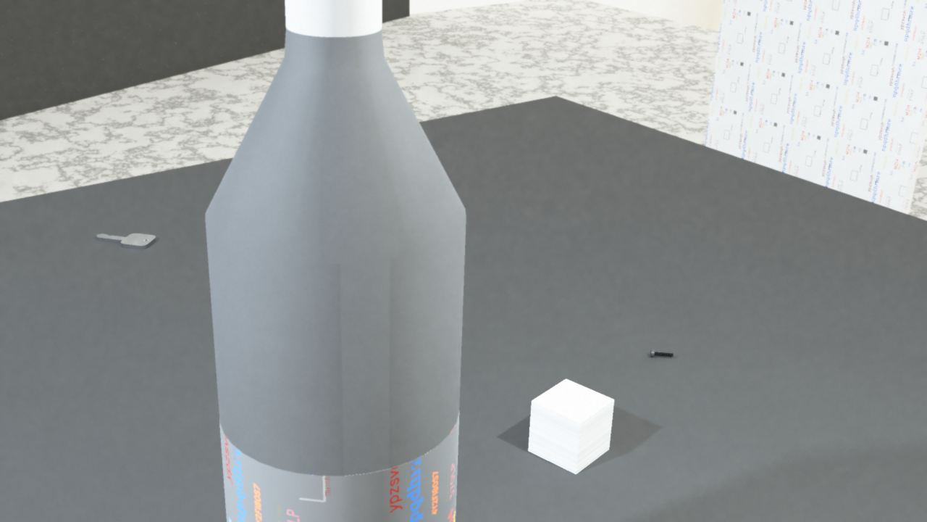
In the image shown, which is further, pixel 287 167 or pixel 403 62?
pixel 403 62

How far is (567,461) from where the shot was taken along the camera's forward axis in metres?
0.625

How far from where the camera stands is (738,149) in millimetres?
2384

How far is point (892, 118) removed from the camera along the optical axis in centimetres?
207.2

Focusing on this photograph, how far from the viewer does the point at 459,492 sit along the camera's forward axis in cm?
60.4

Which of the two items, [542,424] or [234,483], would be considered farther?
[542,424]

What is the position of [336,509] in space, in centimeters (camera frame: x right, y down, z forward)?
(-4.3, 8.4, 36.0)

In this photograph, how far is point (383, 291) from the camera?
331 millimetres

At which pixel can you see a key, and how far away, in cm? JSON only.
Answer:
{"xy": [130, 240], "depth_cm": 90.5}

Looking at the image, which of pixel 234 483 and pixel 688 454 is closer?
pixel 234 483

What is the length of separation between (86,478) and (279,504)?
288 mm

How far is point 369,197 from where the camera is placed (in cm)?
32.7

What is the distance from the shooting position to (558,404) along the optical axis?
0.628m

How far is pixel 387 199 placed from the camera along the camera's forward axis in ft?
1.081

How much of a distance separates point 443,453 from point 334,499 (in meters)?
0.043

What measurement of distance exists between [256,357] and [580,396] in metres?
0.327

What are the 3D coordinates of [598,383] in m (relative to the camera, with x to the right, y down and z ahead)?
(0.091, 0.083, 0.719)

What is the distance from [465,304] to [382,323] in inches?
19.20
